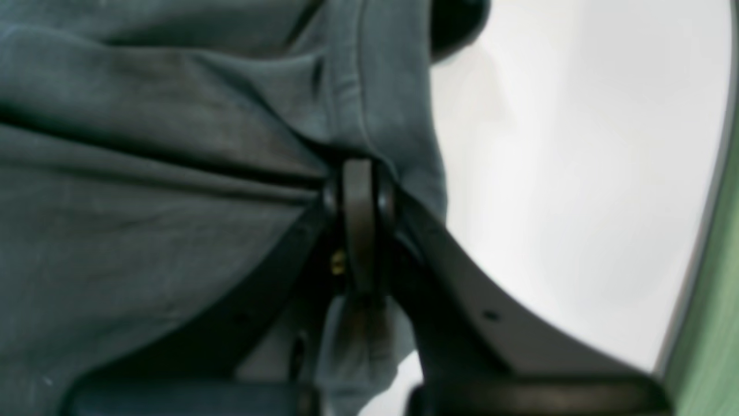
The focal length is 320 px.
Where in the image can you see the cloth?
(402, 127)

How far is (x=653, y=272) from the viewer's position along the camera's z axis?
5.36 inches

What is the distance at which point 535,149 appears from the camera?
12.2 centimetres

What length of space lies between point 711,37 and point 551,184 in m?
0.10

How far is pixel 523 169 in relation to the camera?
0.12 metres

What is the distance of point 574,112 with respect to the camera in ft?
0.41

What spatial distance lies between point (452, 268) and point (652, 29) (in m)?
0.14

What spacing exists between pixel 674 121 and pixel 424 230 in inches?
5.24

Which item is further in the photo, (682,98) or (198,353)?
(682,98)

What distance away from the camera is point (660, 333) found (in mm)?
134

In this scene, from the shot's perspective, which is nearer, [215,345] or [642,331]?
[215,345]

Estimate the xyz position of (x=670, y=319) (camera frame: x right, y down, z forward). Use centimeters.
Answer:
(12.9, 4.8, 13.5)

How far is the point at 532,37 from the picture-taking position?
0.12 metres

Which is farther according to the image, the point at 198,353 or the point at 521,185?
the point at 521,185

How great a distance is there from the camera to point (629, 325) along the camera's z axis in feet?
0.45

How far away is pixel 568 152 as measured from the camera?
124 mm

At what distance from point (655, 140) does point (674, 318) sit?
0.08 meters

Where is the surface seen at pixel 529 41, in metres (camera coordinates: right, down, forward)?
(0.060, -0.063, 0.119)
